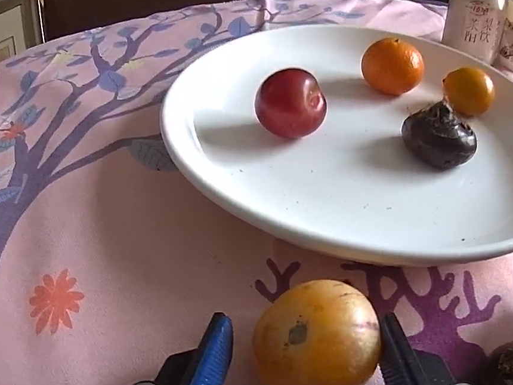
the red plum span across: 3.9 cm.
deeper object, the yellow-orange fruit vs the white plate: The white plate.
real distance the white plate at column 368, row 222 to the red plum at column 290, row 102: 7.6 cm.
the red plum depth value: 18.7 cm.
